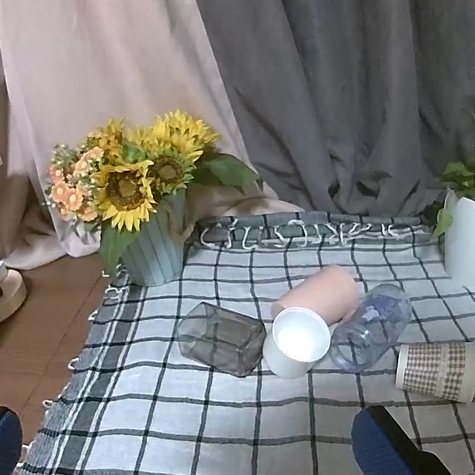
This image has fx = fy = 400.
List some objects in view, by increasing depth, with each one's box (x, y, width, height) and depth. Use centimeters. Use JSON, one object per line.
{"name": "white cup", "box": [263, 307, 67, 71], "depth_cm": 42.4}
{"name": "clear plastic bottle", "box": [330, 283, 82, 90], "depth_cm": 42.8}
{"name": "transparent grey plastic box", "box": [177, 303, 88, 74], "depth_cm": 45.2}
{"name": "pink cup", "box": [272, 265, 89, 60], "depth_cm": 48.9}
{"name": "sunflower bouquet vase", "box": [45, 111, 215, 175], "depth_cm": 51.2}

